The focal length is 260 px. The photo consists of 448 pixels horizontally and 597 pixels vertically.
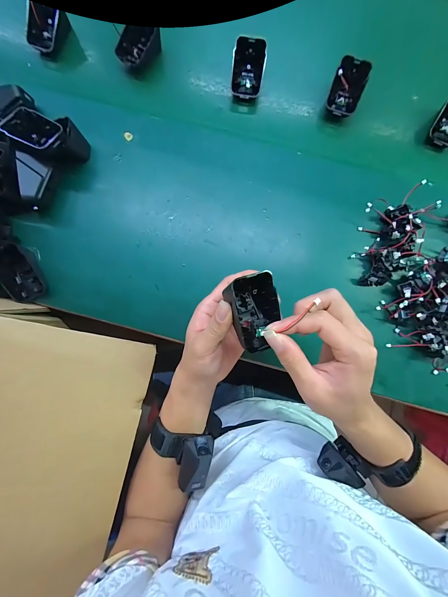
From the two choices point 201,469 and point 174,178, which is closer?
point 201,469

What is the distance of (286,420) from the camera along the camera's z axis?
395 millimetres

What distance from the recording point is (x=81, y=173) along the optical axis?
361mm

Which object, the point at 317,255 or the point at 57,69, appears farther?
the point at 57,69

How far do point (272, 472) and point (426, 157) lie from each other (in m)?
0.48

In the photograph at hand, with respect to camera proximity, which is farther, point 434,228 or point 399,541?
point 434,228

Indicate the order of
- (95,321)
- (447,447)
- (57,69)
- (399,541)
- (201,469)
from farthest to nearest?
(447,447) → (57,69) → (95,321) → (201,469) → (399,541)

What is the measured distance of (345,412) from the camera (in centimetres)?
21.9

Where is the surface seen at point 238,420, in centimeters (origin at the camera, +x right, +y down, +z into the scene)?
(2.3, 19.0, 40.3)

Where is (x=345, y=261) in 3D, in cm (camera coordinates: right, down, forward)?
(16.7, -5.1, 35.5)

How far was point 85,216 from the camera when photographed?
0.36 meters

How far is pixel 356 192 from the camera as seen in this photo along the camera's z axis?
0.37m

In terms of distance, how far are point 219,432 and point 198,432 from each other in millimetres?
79

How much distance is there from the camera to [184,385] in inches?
11.48

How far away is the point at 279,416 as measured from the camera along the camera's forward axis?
15.86 inches

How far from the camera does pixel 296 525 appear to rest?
0.24 m

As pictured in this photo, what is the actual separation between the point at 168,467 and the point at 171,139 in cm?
43.6

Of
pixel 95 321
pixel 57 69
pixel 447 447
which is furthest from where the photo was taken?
pixel 447 447

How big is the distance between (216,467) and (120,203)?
38.5cm

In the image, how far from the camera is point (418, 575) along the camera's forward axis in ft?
0.62

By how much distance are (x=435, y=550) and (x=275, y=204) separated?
0.38 meters

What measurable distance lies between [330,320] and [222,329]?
9.3 cm

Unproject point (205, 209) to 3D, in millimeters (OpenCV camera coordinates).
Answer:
(-26, -124, 360)
